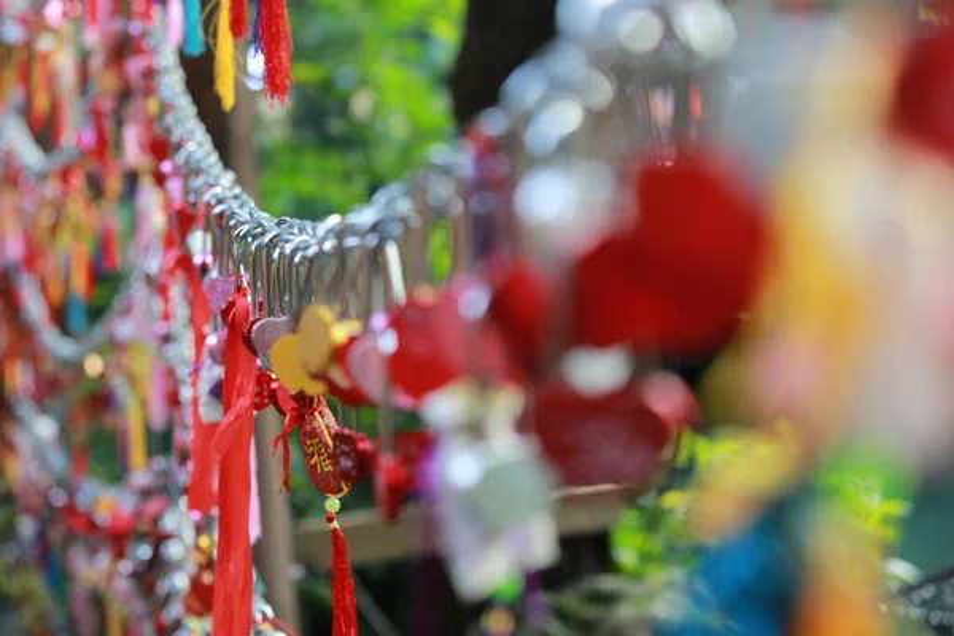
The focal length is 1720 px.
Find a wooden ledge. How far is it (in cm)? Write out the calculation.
Pixel: (412, 527)
Opposite edges: (294, 546), (625, 501)
Size in the image = √((625 − 294)² + (546 − 501)²) = 334 px
True size ≈ 47.9 cm
Depth = focal length × true size / size in the image = 1720 × 47.9 / 334 = 246.7 cm
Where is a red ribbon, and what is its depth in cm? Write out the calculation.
Pixel: (197, 323)
Opposite edges: (172, 231), (207, 511)
Size in the image = √((207 − 172)² + (511 − 231)²) = 282 px
True size ≈ 25.0 cm
Depth = focal length × true size / size in the image = 1720 × 25.0 / 282 = 152.5 cm
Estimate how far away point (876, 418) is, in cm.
84.5
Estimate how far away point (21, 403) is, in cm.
279.3
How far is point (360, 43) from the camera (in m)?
3.247
